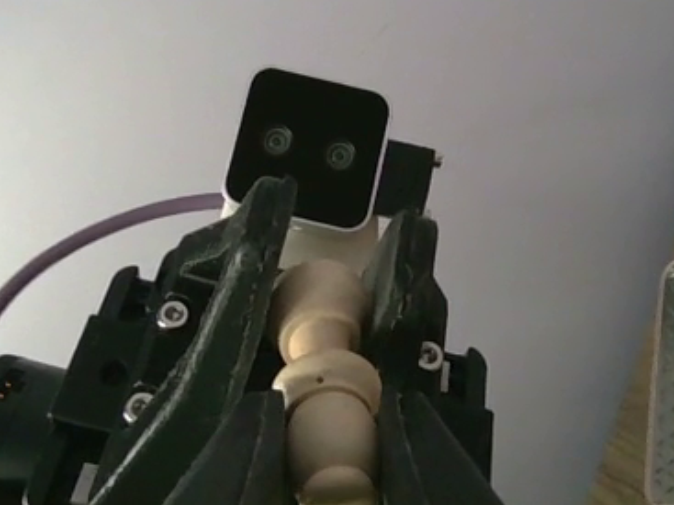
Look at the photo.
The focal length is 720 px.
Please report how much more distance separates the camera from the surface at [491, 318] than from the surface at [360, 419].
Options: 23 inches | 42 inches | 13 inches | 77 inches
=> 23 inches
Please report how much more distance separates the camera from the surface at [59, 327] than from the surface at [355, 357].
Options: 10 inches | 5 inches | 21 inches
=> 21 inches
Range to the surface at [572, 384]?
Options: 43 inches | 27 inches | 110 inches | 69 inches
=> 27 inches
